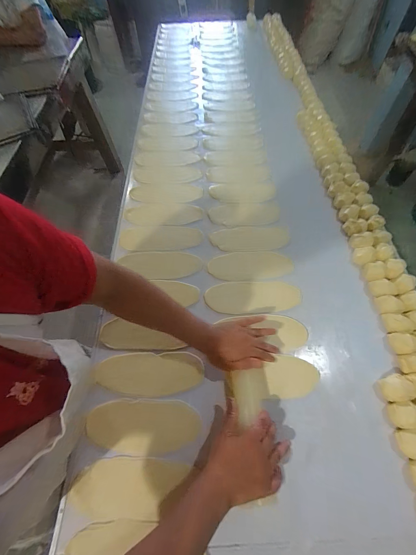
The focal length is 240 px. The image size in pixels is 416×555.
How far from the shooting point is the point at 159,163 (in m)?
0.904

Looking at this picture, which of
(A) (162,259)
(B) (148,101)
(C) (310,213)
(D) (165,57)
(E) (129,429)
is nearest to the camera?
(E) (129,429)

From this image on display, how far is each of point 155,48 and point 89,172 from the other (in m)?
1.164

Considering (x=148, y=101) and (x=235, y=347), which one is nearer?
(x=235, y=347)

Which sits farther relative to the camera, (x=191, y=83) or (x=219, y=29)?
(x=219, y=29)

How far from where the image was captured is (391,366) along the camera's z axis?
527mm

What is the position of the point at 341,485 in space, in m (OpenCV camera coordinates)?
(0.244, 0.380, 0.446)

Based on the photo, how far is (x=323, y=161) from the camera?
0.868m

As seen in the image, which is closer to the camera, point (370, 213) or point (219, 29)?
point (370, 213)

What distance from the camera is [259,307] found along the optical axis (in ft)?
1.994

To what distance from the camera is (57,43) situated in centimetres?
170.3

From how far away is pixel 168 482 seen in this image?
16.87 inches

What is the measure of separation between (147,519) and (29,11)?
2430mm

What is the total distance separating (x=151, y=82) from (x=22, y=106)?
23.97 inches

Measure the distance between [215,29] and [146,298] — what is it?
6.592 ft

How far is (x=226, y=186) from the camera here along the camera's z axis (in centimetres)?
82.3

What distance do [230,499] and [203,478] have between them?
0.157ft

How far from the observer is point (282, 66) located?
1270mm

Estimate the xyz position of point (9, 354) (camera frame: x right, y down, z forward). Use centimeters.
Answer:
(-18.1, 7.0, 22.4)

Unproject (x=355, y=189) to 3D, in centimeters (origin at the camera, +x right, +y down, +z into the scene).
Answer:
(47.6, -28.3, 79.1)

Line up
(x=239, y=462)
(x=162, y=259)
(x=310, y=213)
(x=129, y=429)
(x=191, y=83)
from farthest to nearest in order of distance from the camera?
(x=191, y=83) > (x=310, y=213) > (x=162, y=259) > (x=129, y=429) > (x=239, y=462)

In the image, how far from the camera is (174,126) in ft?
3.397

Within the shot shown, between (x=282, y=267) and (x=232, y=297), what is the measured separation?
0.173 m
